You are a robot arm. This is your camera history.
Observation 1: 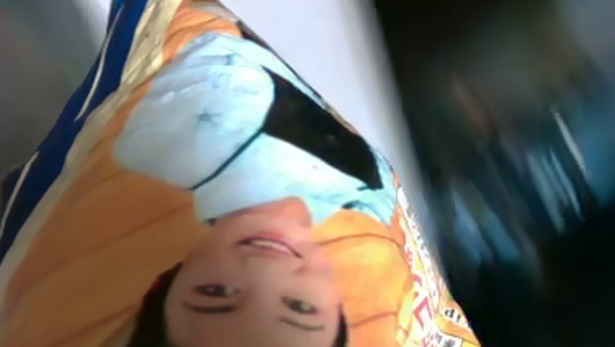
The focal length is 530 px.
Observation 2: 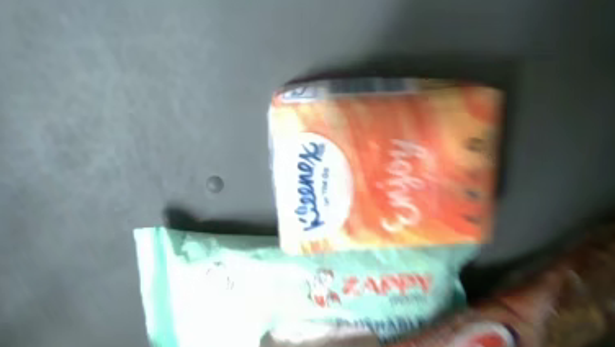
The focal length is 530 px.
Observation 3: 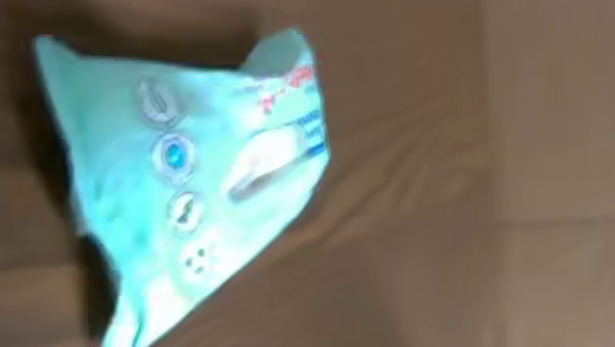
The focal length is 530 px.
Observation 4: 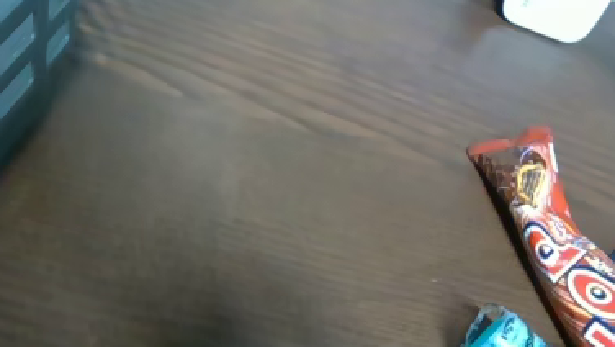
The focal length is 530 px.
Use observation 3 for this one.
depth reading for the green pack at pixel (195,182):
15 cm
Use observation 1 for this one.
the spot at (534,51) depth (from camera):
55 cm
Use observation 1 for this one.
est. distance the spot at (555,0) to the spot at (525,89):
9 cm
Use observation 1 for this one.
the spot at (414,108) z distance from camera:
59 cm
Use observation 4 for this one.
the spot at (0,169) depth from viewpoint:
23 cm
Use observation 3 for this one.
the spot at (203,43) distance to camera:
21 cm
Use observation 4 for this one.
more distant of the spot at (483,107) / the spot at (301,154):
the spot at (483,107)
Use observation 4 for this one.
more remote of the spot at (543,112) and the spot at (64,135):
the spot at (543,112)
